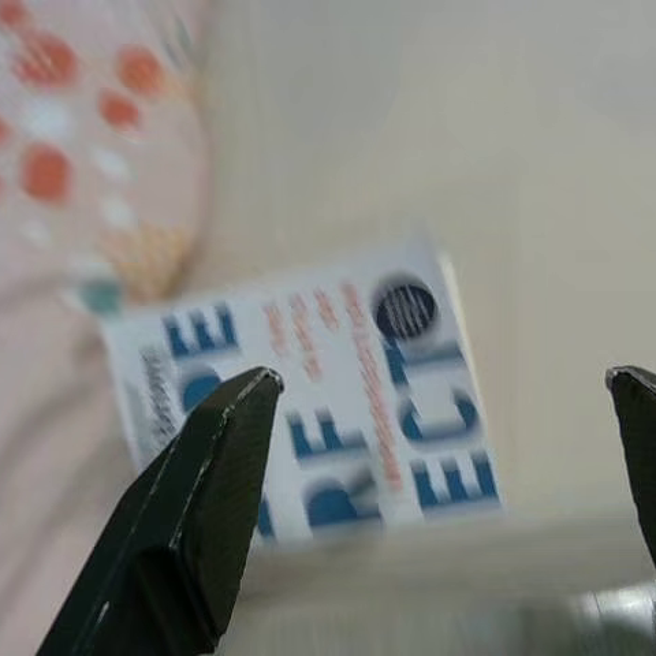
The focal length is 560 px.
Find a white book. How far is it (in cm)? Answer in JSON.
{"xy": [312, 397], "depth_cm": 29.9}
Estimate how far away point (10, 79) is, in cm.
33.5
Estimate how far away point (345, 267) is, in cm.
29.1
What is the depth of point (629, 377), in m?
0.105
